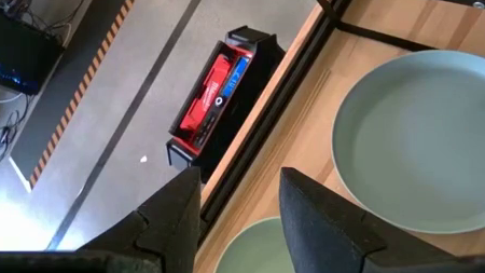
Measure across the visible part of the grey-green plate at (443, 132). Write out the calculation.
Actual size ≈ 18.5 cm
Edges: (442, 51), (442, 232)
Size in the image = 232 - 51 = 181 px
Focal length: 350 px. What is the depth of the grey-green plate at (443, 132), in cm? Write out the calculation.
Depth = focal length × actual size / size in the image = 350 × 18.5 / 181 = 35.8 cm
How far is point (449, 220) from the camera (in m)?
0.335
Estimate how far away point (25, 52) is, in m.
2.630
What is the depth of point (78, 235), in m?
2.042
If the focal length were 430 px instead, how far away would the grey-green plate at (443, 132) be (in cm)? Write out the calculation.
Depth = focal length × actual size / size in the image = 430 × 18.5 / 181 = 44.0 cm
